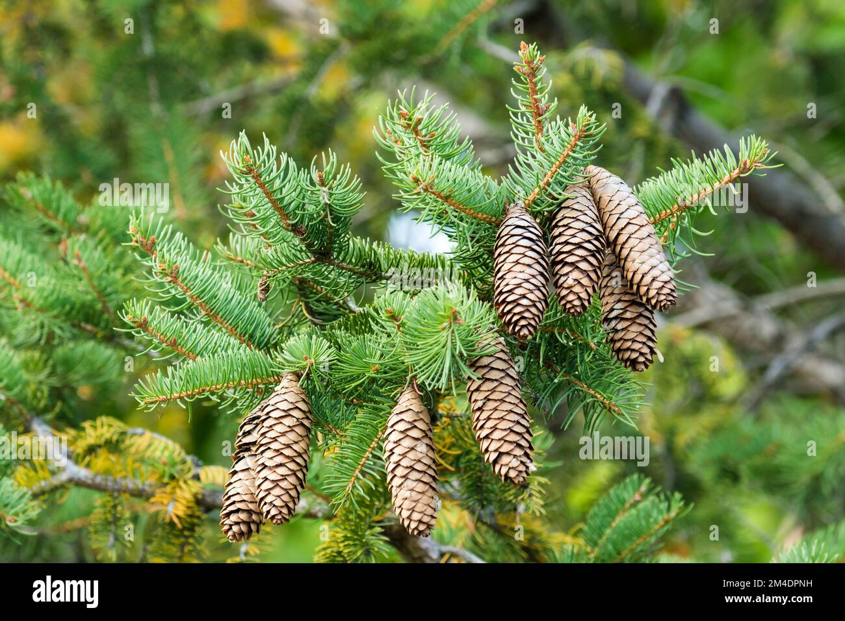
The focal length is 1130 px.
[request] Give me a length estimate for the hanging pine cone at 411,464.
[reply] Approximately 5.3 centimeters.
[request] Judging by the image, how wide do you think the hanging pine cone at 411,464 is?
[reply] Approximately 1.8 centimeters.
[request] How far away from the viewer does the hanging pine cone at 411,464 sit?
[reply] Approximately 40.6 centimeters.
